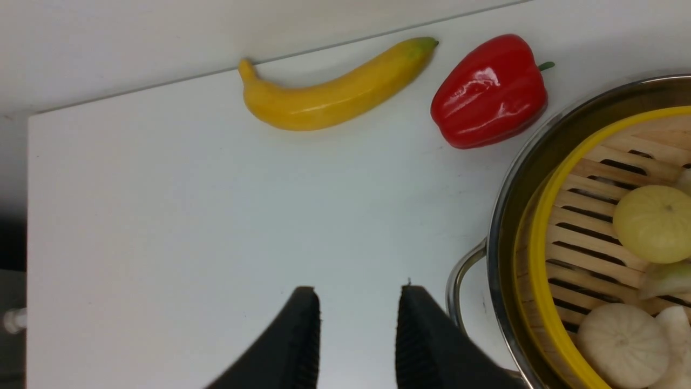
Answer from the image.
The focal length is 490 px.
[request] In the actual world, the point at 505,311 is how far from the point at 78,226?
[A] 69.6 cm
[B] 39.5 cm
[reply] [B]
[request] In the actual world, the point at 544,37 is how far from the point at 14,262?
[A] 138.0 cm
[B] 78.9 cm
[C] 45.1 cm
[D] 25.8 cm
[reply] [B]
[request] In the actual world, the point at 81,115 is how far from the point at 641,303?
[A] 96.9 cm
[B] 52.8 cm
[reply] [B]
[request] Tell me the distance from the viewpoint to the point at 14,262.
[A] 52.9 cm
[B] 74.7 cm
[C] 26.5 cm
[D] 37.4 cm
[reply] [B]
